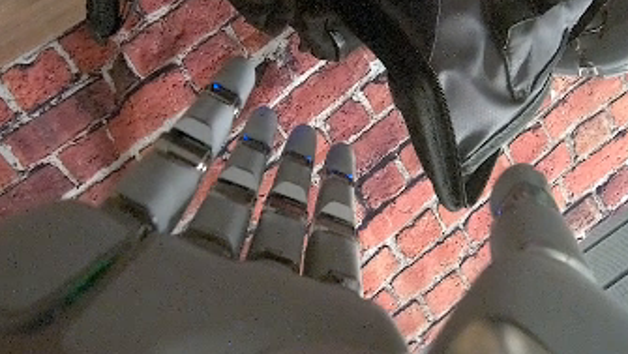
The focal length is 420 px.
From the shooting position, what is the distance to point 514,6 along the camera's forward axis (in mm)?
234

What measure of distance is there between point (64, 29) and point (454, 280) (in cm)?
81.4

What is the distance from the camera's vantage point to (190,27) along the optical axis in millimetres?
651

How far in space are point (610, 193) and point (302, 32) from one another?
85.8 cm

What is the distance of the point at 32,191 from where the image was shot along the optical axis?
699 millimetres

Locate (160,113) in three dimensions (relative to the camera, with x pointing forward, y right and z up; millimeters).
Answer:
(646, -234, 91)

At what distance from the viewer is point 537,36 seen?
0.238 metres

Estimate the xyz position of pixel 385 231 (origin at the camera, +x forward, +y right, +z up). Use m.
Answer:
(0.814, 0.141, -0.097)

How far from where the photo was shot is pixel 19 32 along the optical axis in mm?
526

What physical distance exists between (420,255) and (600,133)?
452 millimetres

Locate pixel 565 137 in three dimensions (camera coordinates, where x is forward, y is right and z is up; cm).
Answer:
(84.5, 52.5, 7.7)

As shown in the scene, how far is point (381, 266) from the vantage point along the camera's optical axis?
831 millimetres

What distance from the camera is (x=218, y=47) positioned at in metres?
0.661

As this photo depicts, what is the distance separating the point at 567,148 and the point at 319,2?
0.781 meters

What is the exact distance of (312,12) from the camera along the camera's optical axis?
0.303 meters

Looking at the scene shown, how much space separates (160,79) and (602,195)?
915mm

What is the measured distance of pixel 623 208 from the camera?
89.7cm
